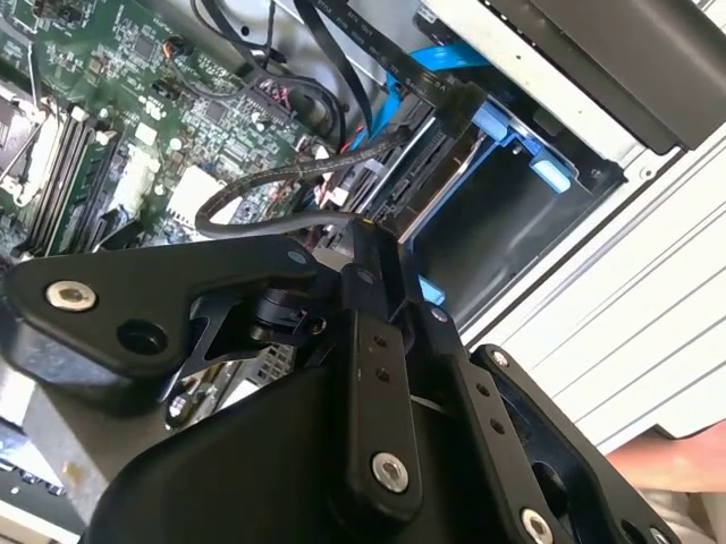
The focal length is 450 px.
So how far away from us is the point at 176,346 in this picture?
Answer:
7.2 cm.
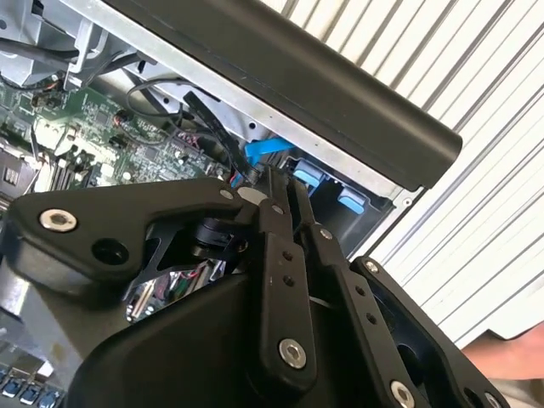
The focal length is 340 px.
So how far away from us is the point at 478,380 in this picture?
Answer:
8.4 cm.
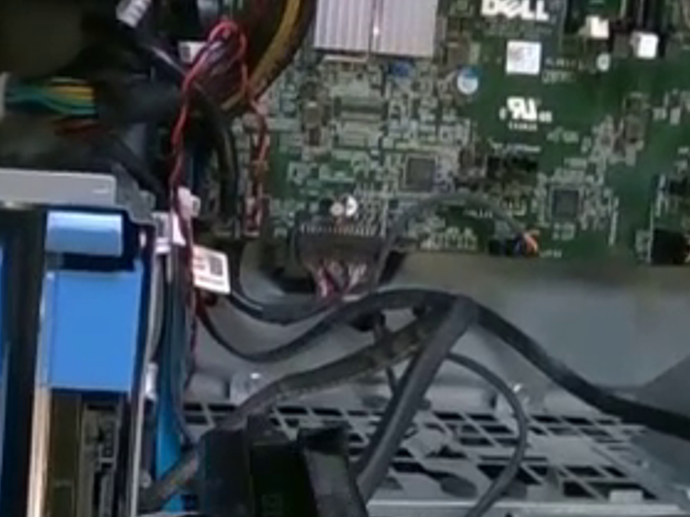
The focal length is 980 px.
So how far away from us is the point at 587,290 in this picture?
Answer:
41.3 cm.
